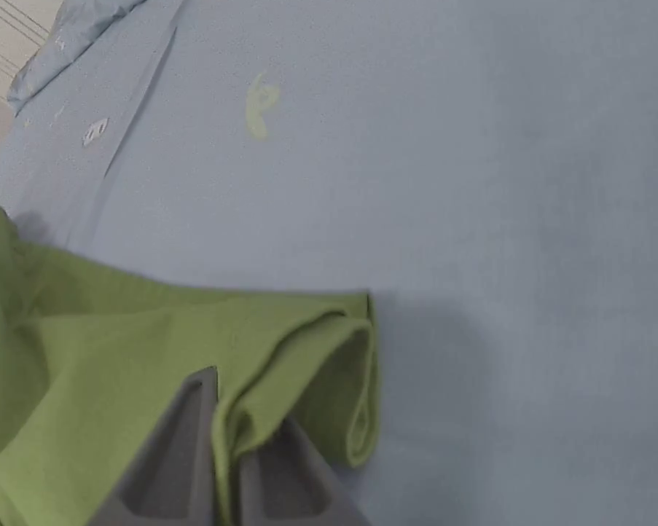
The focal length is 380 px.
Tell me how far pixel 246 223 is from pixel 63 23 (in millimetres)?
863

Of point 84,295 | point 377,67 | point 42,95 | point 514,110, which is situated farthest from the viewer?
point 42,95

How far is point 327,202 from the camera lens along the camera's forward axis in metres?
0.139

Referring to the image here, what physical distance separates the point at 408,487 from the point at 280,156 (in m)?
0.129

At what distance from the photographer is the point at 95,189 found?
248mm

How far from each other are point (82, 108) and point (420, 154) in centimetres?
42.3

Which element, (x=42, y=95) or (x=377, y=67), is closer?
(x=377, y=67)

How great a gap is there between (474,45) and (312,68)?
7.8 cm

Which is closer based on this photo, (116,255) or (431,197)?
(431,197)

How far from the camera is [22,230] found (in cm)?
31.0

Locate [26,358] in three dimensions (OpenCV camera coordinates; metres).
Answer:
(-0.159, 0.062, 0.164)

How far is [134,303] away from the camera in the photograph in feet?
0.531

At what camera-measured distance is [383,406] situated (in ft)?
0.345

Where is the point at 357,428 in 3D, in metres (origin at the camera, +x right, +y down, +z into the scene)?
(0.009, 0.045, 0.104)

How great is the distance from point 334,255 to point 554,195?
0.069 meters

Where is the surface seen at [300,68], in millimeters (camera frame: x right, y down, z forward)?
(-11, -97, 175)

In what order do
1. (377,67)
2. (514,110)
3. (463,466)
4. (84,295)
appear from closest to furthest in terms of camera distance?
(463,466) → (514,110) → (377,67) → (84,295)

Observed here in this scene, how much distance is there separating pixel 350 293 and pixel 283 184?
57mm

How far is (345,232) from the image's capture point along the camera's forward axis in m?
0.131

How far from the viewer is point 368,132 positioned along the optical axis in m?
0.140

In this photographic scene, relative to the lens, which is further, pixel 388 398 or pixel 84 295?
pixel 84 295

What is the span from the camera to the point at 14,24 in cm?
94.2

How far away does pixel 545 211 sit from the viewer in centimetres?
10.1
